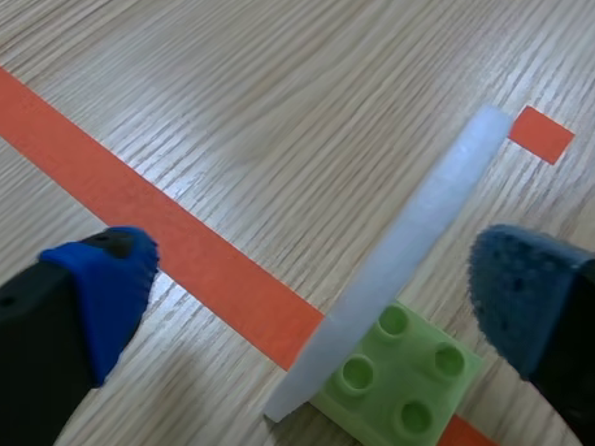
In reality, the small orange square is 2 cm wide.
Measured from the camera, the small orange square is 18 cm away.
